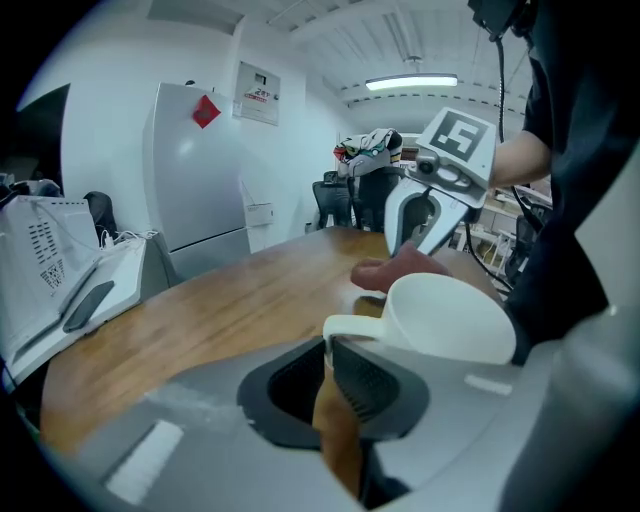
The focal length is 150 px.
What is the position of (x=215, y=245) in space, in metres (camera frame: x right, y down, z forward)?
(-0.668, -0.079, 0.823)

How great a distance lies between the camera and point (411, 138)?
1591 millimetres

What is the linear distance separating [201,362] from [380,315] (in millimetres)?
237

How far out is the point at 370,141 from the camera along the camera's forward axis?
2.068 ft

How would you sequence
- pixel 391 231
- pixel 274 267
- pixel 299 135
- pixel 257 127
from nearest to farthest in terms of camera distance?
pixel 391 231 < pixel 274 267 < pixel 257 127 < pixel 299 135

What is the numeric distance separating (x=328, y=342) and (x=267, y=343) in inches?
3.90

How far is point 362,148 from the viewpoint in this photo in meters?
0.656

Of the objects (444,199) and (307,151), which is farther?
(307,151)

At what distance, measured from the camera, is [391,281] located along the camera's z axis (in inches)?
6.39

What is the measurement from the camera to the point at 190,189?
1.963 ft

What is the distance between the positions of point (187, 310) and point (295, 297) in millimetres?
186

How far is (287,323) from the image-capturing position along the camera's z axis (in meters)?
0.189

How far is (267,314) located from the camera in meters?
0.203

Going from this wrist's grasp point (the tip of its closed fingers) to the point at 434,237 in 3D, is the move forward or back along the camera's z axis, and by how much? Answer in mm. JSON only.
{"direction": "forward", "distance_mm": 37}

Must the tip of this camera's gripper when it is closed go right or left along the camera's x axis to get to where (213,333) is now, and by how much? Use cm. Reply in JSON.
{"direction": "left", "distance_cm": 15.3}

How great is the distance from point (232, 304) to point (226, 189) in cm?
87.4

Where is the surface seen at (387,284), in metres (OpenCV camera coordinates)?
(0.075, 0.031, 0.167)

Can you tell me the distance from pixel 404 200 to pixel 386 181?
2.560 feet

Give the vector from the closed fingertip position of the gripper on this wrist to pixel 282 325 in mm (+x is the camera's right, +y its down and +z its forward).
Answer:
(-61, 36, 76)

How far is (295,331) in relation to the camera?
0.178 metres

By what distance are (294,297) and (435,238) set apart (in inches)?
8.46

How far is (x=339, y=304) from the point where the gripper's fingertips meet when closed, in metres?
0.119

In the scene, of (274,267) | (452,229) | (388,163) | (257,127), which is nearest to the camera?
(452,229)

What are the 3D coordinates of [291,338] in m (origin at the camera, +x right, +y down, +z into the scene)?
(-0.038, 0.097, 0.167)

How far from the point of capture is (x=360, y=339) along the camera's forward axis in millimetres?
97

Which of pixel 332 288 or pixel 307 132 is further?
pixel 307 132
